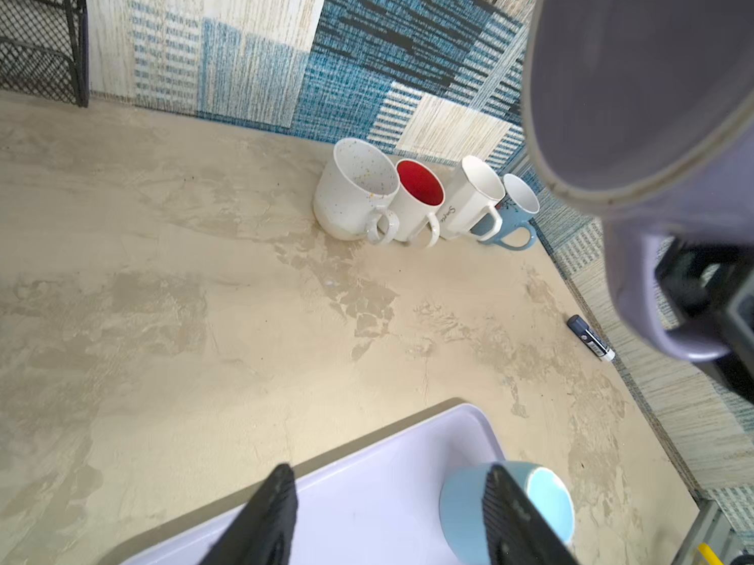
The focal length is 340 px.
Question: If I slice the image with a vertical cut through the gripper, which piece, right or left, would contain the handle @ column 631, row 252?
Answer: right

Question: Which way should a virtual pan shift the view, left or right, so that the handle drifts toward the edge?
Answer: left

